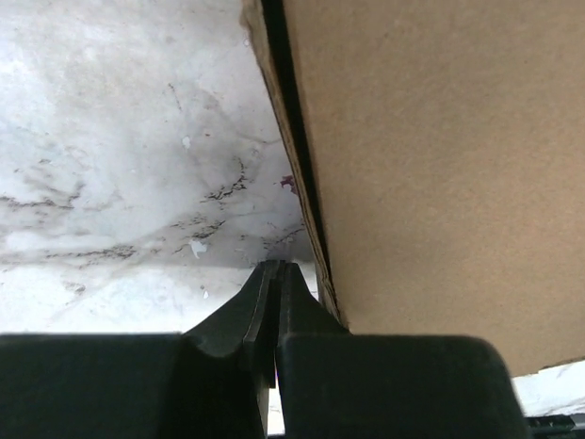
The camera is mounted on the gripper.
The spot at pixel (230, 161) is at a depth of 121mm.
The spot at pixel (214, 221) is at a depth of 136mm.
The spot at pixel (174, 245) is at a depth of 140mm.
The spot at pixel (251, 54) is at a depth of 101mm.
